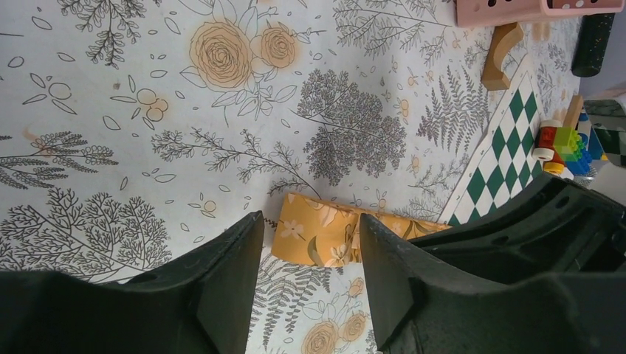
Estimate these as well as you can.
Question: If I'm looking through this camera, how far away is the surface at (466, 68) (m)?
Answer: The surface at (466, 68) lies at roughly 0.36 metres from the camera.

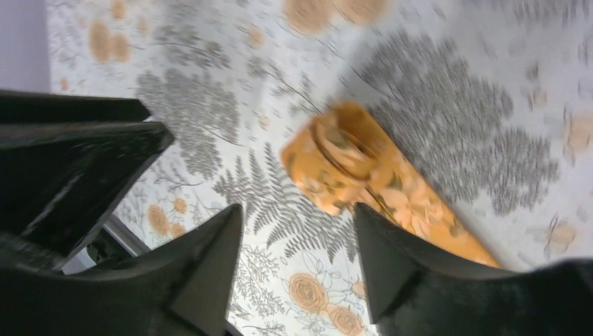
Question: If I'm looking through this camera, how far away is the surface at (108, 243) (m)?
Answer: The surface at (108, 243) lies at roughly 0.44 metres from the camera.

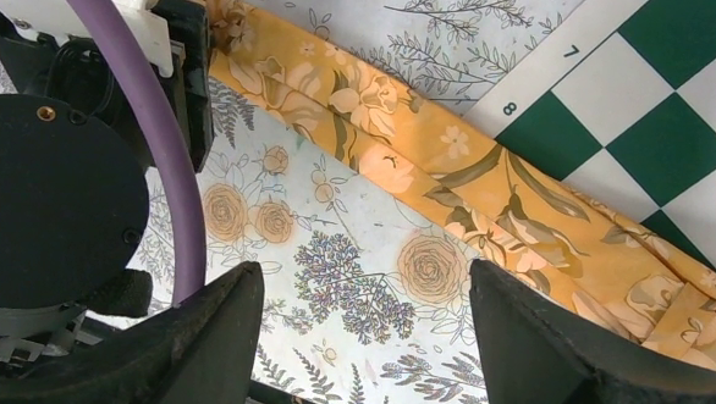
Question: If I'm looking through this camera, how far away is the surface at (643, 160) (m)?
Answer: The surface at (643, 160) lies at roughly 0.24 metres from the camera.

